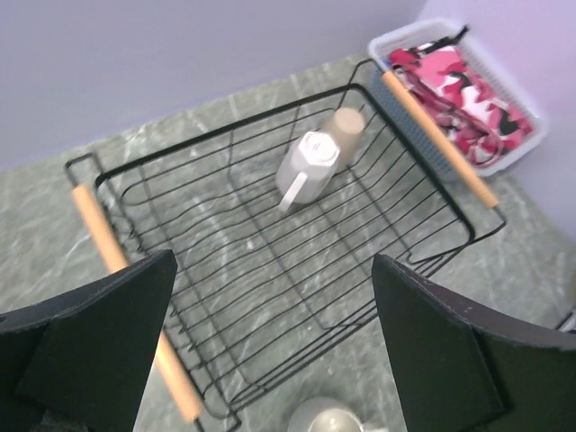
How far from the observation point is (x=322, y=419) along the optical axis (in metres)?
0.43

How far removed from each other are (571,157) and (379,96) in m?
0.41

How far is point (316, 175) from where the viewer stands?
521 millimetres

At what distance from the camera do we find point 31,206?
1.727 ft

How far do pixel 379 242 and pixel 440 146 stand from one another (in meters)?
0.21

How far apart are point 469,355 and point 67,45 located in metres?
0.54

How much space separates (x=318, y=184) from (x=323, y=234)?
4.21 inches

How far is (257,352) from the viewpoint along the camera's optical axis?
515mm

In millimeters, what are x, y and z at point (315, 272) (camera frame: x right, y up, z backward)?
(48, -90, -586)

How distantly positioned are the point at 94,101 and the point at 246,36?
0.871 ft

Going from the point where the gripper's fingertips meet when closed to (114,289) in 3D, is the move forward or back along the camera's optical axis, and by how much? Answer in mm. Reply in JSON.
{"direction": "back", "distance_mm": 51}

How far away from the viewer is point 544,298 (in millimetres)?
674

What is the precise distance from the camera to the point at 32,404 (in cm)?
6.9

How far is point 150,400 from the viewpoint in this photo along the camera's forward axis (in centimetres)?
46.5

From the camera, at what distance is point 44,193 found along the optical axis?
0.54m

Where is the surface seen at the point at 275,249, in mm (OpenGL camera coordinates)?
(-18, -52, -586)

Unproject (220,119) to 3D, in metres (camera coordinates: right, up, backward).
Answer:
(-0.126, 0.187, -0.665)

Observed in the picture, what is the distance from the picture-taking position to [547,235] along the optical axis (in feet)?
2.42

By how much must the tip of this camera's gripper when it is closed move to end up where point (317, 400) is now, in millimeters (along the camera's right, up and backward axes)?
(46, -224, -316)

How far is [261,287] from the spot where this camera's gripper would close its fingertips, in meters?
0.42

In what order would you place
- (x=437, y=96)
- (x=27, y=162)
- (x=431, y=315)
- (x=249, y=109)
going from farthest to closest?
(x=249, y=109) > (x=437, y=96) > (x=27, y=162) > (x=431, y=315)

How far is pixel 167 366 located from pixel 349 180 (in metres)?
0.47

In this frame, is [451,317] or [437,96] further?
[437,96]

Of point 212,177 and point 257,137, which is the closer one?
point 212,177

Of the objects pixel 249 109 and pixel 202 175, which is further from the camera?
pixel 249 109

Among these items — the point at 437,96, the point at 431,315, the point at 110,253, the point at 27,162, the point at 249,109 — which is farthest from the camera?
the point at 249,109

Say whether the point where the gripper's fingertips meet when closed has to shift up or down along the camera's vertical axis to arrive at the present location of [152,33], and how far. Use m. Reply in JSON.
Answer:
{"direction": "up", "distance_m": 0.278}
